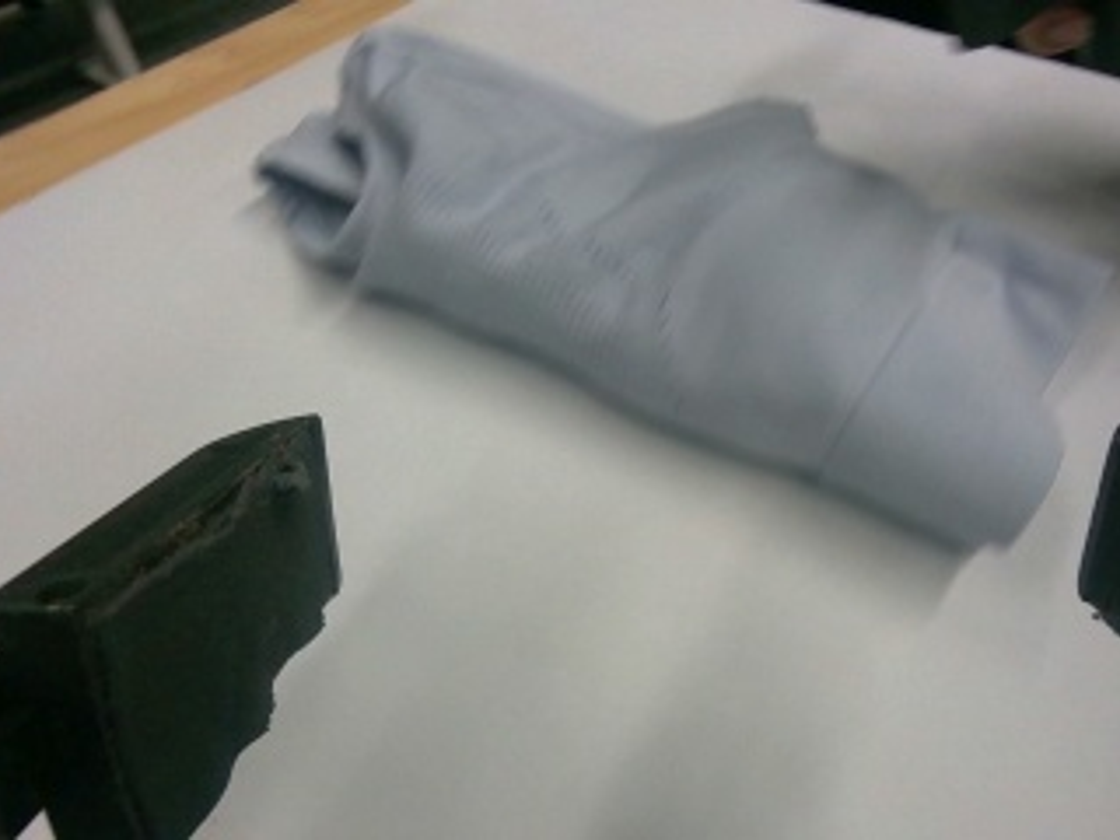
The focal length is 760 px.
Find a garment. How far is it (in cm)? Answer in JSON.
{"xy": [701, 288], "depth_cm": 24.2}
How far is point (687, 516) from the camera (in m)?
0.24
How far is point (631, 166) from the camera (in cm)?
28.0
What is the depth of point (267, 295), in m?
0.30
